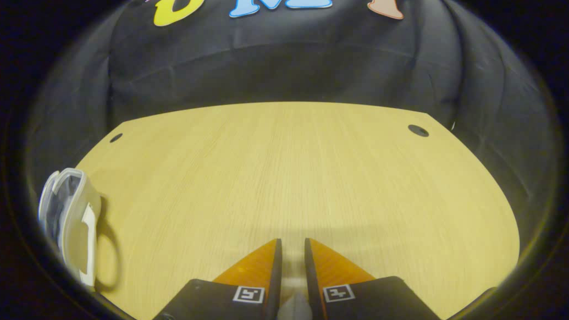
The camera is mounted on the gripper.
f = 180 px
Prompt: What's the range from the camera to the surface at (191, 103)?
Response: 59.9 centimetres

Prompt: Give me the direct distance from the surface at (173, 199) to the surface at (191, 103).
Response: 55.8 centimetres

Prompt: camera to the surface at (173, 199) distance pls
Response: 19.6 centimetres

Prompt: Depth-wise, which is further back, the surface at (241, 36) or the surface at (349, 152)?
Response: the surface at (241, 36)

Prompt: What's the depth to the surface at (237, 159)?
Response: 25.5 centimetres

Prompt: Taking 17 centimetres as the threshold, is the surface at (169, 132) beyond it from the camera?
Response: yes

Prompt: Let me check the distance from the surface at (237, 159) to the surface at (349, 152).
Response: 17.0 centimetres

